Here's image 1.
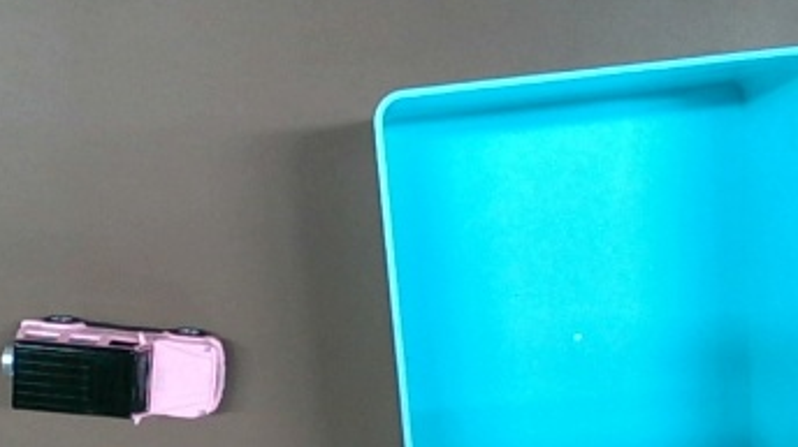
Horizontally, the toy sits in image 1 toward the left.
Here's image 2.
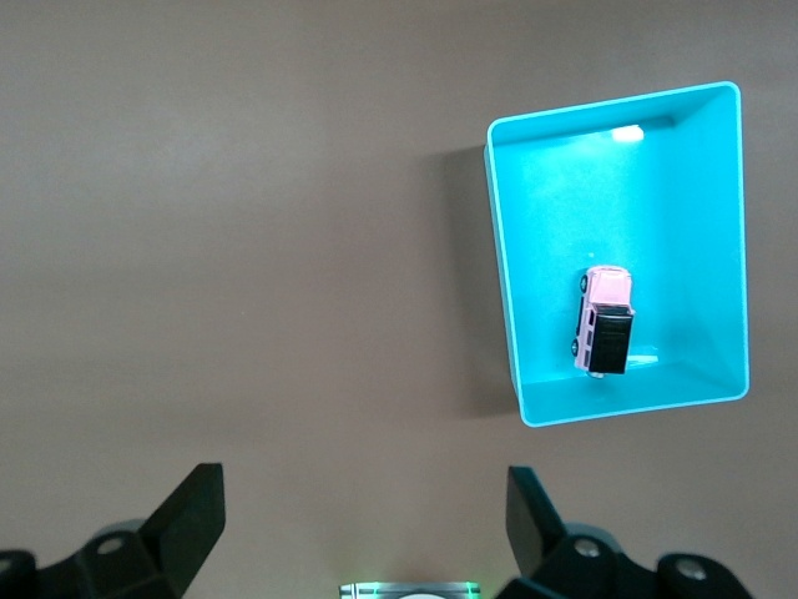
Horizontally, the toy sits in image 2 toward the right.
